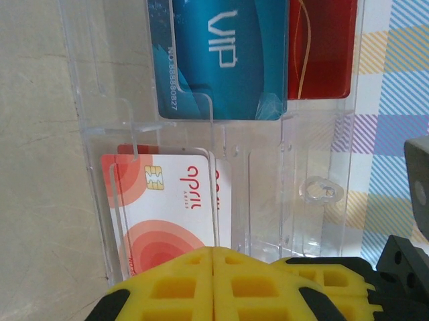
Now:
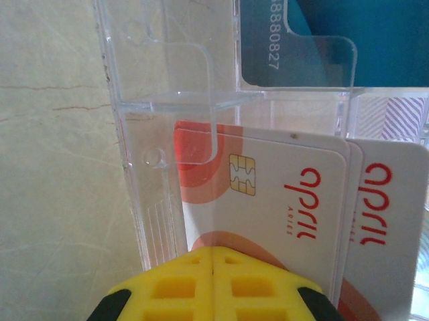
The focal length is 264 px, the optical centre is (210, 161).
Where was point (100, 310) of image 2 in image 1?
on the gripper
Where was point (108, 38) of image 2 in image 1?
[78, 92]
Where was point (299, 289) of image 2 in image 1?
on the gripper
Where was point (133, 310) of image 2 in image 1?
on the gripper
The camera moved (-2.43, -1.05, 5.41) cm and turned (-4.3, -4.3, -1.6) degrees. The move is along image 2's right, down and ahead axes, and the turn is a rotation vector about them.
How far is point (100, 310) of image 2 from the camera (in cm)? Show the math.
In image 1: it moves with the camera, so can't triangulate
Depth by eye ≈ 5.5 cm
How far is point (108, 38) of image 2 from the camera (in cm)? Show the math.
In image 1: (78, 92)
Lens distortion: small
Without the rotation = (78, 92) rotated by (4.3, 4.3, 1.6) degrees = (101, 70)
Shift in y = 70 - 38 = 32 px
Pixels from centre = 70 - 161 = -91 px
Depth = (focal length * move down - pixels from centre * move ahead) / shift = (264 * (-1.05) - (-91) * 5.41) / 32 = (-277.2 - (-492.31)) / 32 = 215.11 / 32 = 6.7 cm
